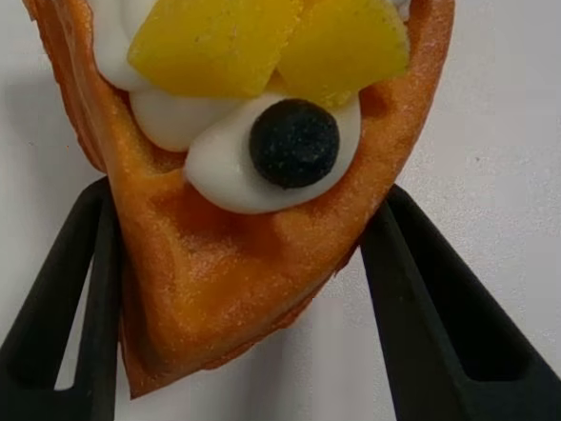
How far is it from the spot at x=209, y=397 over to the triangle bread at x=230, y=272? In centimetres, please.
roughly 4.8 cm

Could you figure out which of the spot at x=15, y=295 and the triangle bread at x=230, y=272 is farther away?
the spot at x=15, y=295

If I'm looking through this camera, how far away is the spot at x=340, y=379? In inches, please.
roughly 5.9 in

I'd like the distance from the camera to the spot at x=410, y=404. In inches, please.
roughly 4.0 in

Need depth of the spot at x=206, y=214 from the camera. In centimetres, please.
roughly 11.1 cm

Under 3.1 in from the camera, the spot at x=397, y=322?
no

